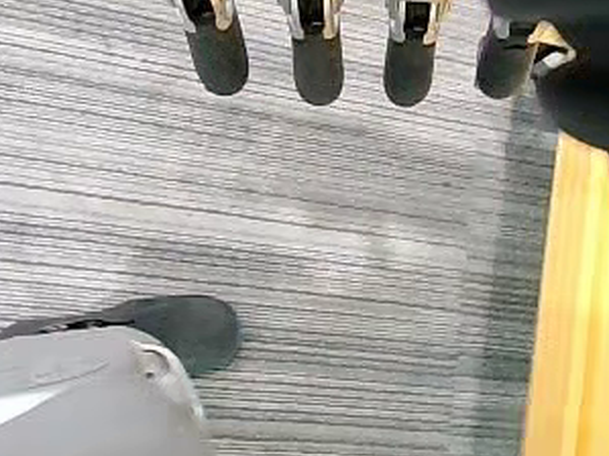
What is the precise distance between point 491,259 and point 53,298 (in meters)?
0.37

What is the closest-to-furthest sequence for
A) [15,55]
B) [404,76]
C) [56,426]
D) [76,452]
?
[76,452] → [56,426] → [404,76] → [15,55]

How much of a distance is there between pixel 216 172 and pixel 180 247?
0.223ft

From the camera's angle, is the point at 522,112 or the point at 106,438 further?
the point at 522,112

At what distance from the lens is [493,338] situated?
55.2 cm

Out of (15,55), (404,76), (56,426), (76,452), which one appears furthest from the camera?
(15,55)

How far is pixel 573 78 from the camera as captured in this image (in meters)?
0.06

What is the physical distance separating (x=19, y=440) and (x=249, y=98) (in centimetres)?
43.5

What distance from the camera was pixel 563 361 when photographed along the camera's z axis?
0.38 metres

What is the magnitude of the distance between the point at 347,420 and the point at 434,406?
79 mm

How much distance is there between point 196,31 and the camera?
16.6cm

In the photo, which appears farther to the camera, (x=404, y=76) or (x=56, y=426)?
(x=404, y=76)

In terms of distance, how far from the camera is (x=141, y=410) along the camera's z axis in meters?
0.16

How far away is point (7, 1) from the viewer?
504 millimetres

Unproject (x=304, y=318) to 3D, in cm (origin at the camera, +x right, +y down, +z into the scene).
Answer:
(0.2, 7.5, 52.7)

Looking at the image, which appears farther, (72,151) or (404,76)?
(72,151)

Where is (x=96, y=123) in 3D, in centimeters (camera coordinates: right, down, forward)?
(-16.2, -8.4, 51.0)

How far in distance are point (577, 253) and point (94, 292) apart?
0.36 m

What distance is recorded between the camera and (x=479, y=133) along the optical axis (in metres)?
0.56

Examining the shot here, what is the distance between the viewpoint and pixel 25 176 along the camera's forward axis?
50.3cm

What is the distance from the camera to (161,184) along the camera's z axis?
1.691ft

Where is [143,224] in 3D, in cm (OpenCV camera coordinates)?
(-12.6, -0.4, 51.2)

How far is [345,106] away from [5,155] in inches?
10.67
